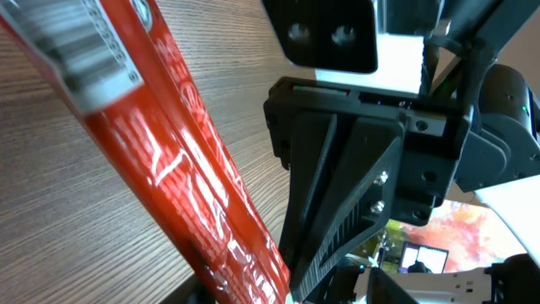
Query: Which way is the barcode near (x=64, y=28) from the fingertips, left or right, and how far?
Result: left: 3.4cm
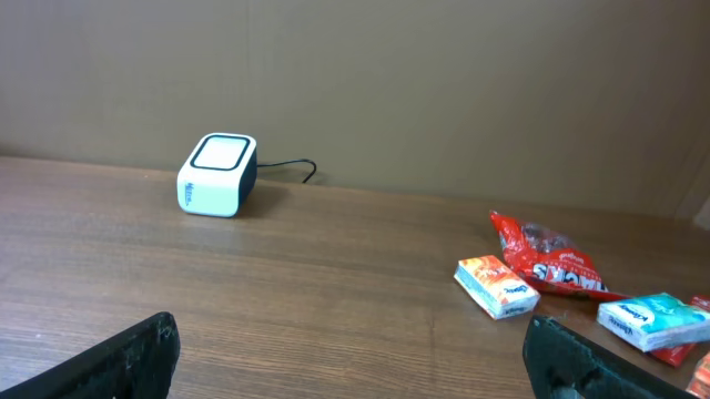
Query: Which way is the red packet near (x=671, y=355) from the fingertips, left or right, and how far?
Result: right: 29.4cm
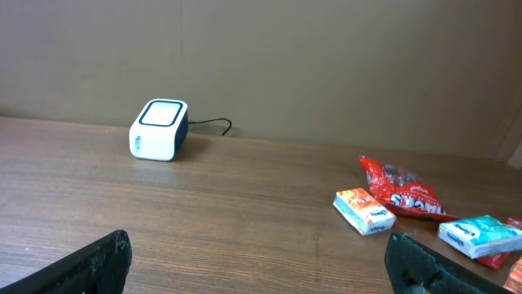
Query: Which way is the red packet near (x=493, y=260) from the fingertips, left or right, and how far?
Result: right: 29.5cm
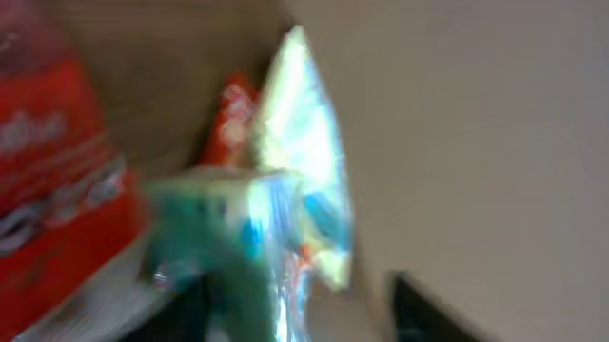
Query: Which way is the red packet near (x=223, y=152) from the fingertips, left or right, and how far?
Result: left: 5.2cm
